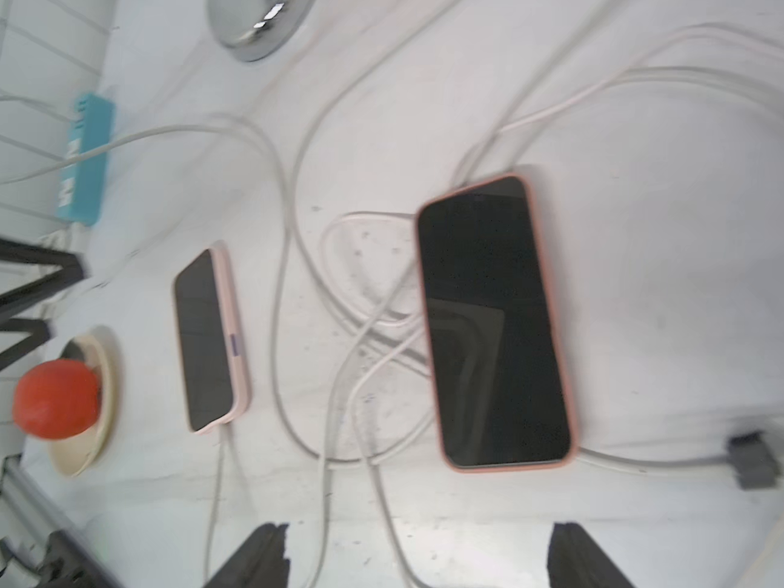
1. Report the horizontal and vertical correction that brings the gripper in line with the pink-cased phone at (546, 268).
6.5cm right / 0.9cm up
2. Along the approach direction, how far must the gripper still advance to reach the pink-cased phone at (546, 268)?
14.5cm
